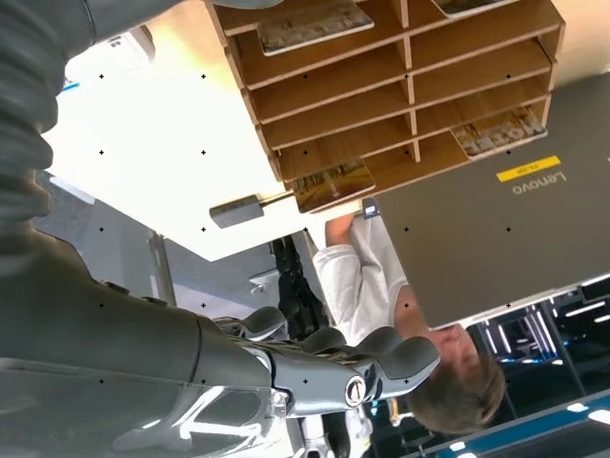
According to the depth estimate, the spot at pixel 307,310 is 211.2 cm from the camera.
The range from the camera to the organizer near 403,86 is 26.1 cm.
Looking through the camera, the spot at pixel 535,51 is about 26.4 cm away.
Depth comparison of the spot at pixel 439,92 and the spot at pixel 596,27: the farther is the spot at pixel 596,27.
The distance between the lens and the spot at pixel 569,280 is 36.7 cm.
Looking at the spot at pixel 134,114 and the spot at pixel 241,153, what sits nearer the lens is the spot at pixel 134,114.
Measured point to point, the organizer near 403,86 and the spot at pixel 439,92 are 2.4 cm apart.
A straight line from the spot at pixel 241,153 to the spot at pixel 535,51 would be 29.9 cm long.
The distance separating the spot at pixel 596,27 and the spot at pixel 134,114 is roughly 46.1 cm.
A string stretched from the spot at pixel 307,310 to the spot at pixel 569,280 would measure 180.0 cm.
